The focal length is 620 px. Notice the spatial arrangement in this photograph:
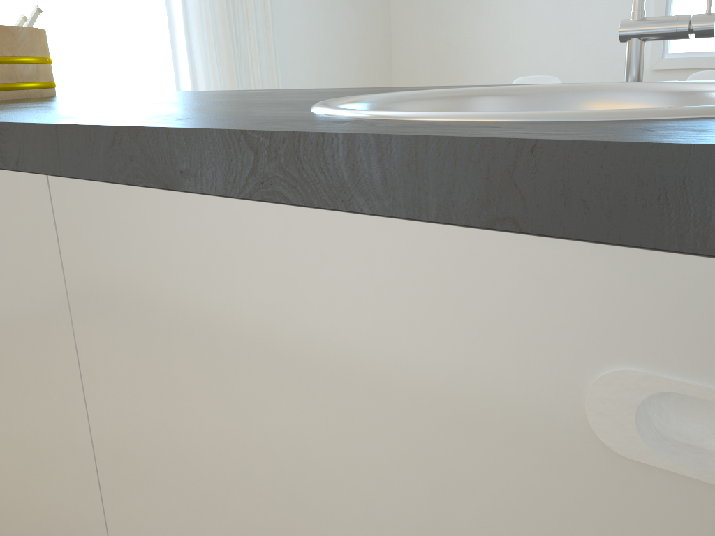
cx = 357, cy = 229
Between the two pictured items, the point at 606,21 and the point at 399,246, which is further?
the point at 606,21

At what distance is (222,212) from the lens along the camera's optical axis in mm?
375

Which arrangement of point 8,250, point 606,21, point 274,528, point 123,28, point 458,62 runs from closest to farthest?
point 274,528
point 8,250
point 123,28
point 606,21
point 458,62

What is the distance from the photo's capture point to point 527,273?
267mm

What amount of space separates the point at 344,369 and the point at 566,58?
416 centimetres

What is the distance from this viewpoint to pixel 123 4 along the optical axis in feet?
9.98

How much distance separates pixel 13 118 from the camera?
56 cm

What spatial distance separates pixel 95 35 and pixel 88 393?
2.82 metres

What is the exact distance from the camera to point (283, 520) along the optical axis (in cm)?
41

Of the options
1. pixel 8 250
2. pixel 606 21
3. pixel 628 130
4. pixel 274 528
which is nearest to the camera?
pixel 628 130

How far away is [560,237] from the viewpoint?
257 millimetres

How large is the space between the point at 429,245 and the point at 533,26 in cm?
425

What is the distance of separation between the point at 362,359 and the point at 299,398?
6 cm

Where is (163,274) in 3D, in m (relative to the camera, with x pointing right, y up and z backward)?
(-0.13, -0.03, -0.43)

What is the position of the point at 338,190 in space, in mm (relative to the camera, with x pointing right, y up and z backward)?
(-10, 20, -318)

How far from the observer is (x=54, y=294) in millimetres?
526

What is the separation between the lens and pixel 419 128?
315mm

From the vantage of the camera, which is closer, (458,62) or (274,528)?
(274,528)

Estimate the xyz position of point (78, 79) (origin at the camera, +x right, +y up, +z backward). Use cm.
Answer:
(-131, 70, -290)

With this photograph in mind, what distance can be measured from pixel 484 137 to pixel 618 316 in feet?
0.30

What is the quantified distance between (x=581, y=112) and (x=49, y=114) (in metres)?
0.49

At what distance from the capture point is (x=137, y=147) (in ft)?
1.34

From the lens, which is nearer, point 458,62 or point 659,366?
point 659,366
